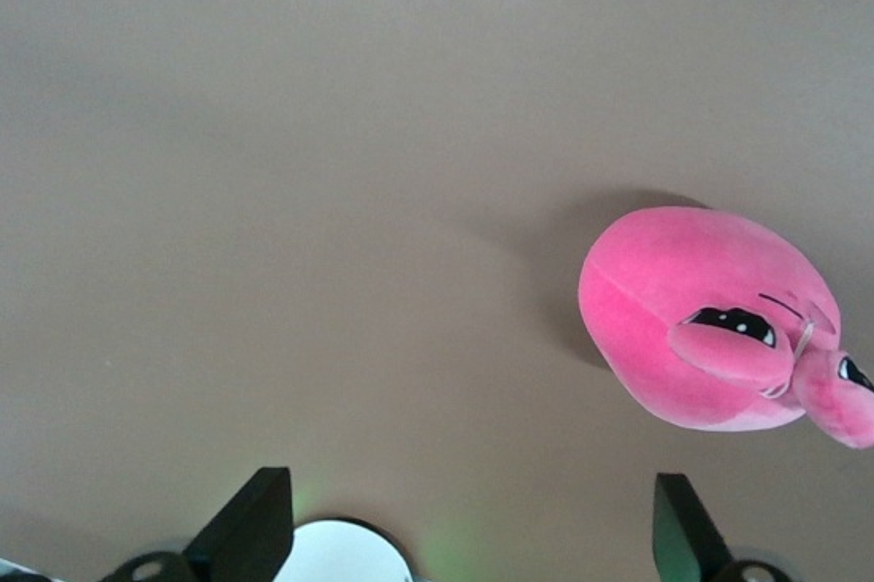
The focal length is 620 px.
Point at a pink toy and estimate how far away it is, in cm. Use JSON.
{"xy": [709, 317], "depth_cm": 32.9}
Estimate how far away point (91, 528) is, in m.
0.649
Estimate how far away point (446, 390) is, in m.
0.539
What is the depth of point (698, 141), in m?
0.444
